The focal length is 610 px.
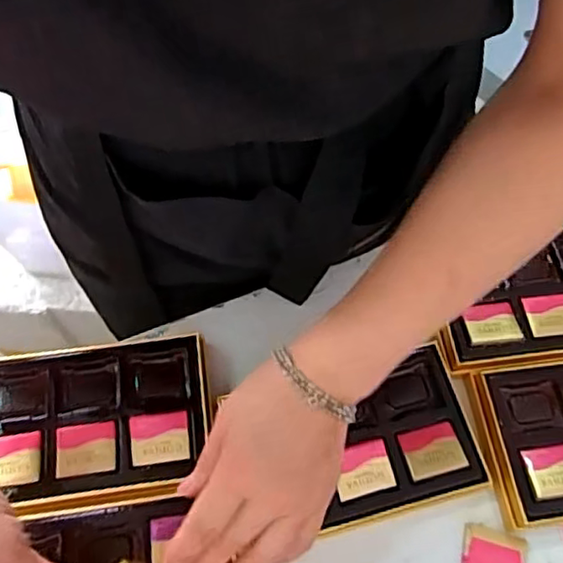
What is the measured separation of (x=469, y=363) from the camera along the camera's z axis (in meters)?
0.456

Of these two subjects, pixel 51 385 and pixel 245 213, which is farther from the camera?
pixel 51 385

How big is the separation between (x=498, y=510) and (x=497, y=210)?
0.827 feet

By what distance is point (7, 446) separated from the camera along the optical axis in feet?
1.362

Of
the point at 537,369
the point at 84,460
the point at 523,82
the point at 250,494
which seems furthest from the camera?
the point at 537,369

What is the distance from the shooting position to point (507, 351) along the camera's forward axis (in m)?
0.460

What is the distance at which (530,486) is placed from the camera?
0.419m

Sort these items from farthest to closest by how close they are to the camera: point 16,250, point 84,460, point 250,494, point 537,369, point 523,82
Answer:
1. point 16,250
2. point 537,369
3. point 84,460
4. point 250,494
5. point 523,82

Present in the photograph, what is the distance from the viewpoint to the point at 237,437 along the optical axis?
1.131 ft

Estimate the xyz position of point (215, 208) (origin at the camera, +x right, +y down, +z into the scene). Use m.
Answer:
(-0.038, -0.042, 0.341)

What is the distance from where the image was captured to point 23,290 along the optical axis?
986mm

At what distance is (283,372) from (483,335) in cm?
18.1

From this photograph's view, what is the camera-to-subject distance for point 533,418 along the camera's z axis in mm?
445

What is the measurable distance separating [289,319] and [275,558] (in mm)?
188

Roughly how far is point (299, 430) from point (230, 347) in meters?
0.150

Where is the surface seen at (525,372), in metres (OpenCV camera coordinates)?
(0.180, 0.065, 0.459)

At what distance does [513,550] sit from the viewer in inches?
16.90

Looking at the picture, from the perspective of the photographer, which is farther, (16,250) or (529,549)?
(16,250)

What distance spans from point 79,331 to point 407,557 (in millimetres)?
739

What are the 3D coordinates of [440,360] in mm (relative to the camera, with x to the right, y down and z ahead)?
(117, 57, 458)

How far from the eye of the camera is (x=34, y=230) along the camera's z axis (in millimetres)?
912

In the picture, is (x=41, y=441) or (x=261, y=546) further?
(x=41, y=441)

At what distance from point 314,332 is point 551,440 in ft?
0.683
